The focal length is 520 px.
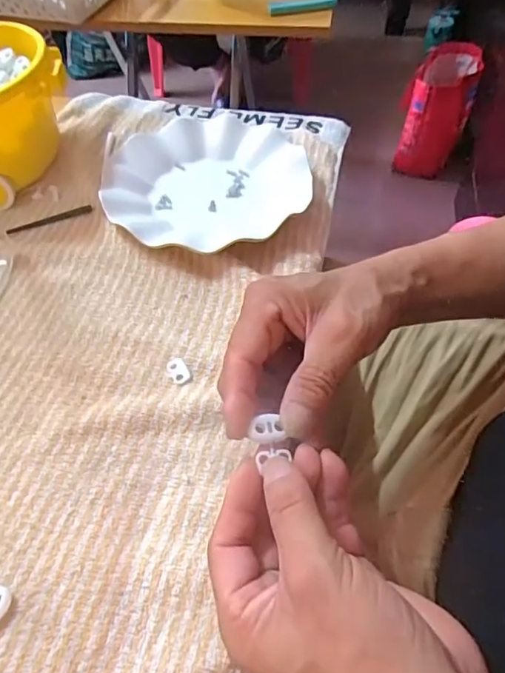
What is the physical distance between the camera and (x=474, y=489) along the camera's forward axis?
0.330 meters

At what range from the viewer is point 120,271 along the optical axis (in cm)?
42.3

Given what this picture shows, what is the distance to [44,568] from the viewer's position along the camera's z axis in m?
0.289

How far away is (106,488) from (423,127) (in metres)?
1.174

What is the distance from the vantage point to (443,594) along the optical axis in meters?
0.305

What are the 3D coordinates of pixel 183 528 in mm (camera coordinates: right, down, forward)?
(-40, 109, 301)

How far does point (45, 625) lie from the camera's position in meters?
0.273

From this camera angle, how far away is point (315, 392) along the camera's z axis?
0.273 metres

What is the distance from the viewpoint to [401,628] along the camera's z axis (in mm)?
199

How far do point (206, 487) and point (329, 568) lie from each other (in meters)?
0.124

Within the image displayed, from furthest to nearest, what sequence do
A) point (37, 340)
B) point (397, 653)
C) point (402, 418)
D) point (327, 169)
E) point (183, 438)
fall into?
point (327, 169) > point (402, 418) > point (37, 340) > point (183, 438) > point (397, 653)

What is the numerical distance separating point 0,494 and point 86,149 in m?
0.350

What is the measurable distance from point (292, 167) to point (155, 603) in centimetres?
36.6

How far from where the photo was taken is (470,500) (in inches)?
12.87

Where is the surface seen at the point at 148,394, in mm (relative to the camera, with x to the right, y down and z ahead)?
(-71, 39, 354)

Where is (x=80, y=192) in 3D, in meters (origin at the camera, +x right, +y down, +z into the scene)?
(-0.161, -0.135, 0.476)

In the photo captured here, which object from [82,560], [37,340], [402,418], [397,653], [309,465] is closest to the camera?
[397,653]

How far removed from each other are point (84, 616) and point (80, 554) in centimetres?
3.2

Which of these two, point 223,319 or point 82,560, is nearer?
point 82,560

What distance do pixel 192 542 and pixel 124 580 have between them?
0.041m

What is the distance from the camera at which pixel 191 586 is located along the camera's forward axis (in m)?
0.281

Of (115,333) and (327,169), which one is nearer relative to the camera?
(115,333)
